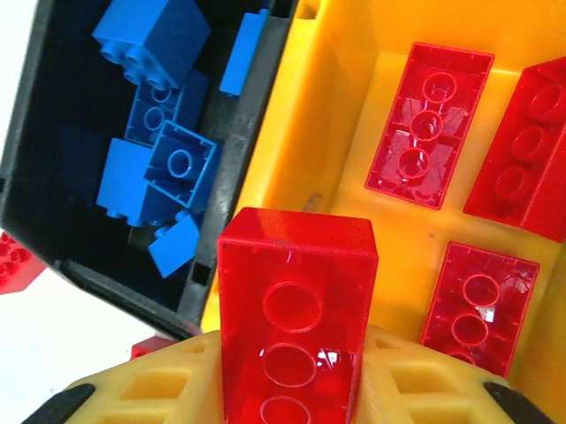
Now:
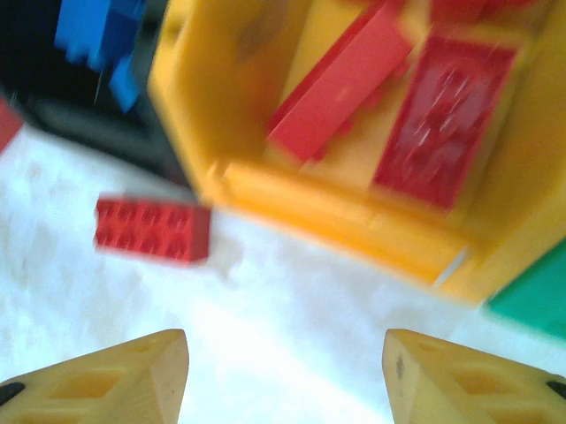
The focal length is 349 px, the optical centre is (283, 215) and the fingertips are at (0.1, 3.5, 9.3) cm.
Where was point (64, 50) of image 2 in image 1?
[105, 209]
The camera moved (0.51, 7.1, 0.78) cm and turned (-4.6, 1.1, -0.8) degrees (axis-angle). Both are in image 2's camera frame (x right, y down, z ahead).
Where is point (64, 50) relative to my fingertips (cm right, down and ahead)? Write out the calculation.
In image 1: (105, 209)
Lens distortion: small
With the camera's turn undone = (105, 209) rotated by (4.6, -1.1, 0.8) degrees = (96, 178)
Shift in y = 178 − 50 = 128 px
Pixels from centre = 178 − 215 = -37 px
Depth = (focal length × move down − pixels from centre × move ahead) ÷ shift = (349 × 7.1 − (-37) × 0.78) ÷ 128 = (2477.9 − (-28.86)) ÷ 128 = 2506.76 ÷ 128 = 19.6 cm
Right of the camera ≈ -12.5 cm
Down from the camera ≈ -9.4 cm
Offset = (right, down, depth) − fingertips = (-12.5, -9.4, 19.6) − (0.1, 3.5, 9.3) = (-12.6, -12.9, 10.3) cm
Between the fingers? no
